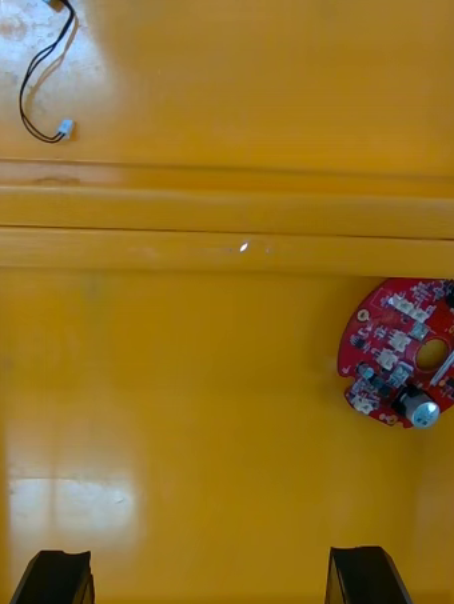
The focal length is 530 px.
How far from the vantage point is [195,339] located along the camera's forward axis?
0.274 m

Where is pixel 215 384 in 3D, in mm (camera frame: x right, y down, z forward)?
(-6, 45, 282)

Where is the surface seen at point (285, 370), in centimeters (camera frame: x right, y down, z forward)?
(3.1, 3.7, 28.2)

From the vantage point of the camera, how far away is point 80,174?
0.782 ft

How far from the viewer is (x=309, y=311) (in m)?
0.274

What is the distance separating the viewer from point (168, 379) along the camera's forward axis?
27.9cm

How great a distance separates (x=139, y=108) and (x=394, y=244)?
0.129 m

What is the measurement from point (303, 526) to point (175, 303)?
160mm

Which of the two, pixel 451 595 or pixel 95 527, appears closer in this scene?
pixel 95 527

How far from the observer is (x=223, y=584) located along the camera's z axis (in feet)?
1.058

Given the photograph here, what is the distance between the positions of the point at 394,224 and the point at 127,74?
0.442ft

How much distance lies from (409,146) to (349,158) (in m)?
0.029

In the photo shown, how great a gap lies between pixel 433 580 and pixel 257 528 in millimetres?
125

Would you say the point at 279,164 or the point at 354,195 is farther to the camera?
the point at 279,164

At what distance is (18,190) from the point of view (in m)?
0.185

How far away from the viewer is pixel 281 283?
0.268 meters

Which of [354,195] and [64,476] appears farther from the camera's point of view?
[64,476]

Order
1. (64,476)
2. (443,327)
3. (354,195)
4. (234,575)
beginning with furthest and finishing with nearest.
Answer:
(234,575)
(64,476)
(443,327)
(354,195)

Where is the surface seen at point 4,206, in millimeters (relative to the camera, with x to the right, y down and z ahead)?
(-79, -34, 186)

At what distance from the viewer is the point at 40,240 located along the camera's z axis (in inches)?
7.52

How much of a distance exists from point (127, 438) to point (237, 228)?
151 mm

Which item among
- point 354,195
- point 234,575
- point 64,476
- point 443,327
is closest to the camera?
point 354,195

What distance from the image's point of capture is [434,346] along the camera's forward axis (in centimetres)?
27.9
